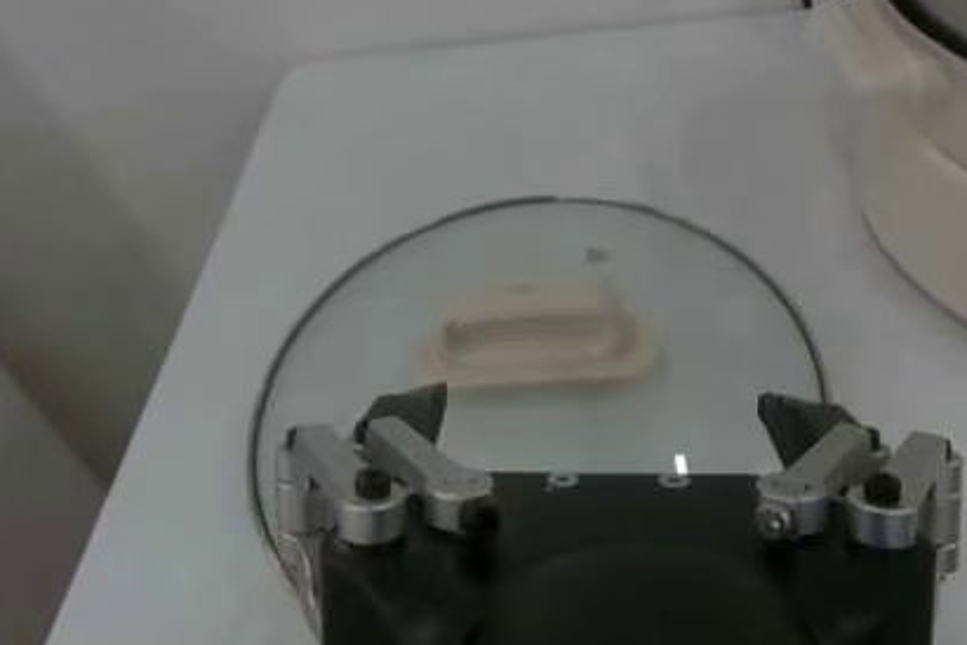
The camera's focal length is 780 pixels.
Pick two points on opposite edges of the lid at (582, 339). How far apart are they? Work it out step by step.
Actual span ≈ 27.8 cm
Opposite edges: (278, 356), (802, 327)
Span in pixels = sqrt((802 - 278)^2 + (356 - 327)^2) = 525 px
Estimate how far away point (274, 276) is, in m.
0.462
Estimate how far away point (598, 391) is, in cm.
38.4
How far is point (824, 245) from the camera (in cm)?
45.4
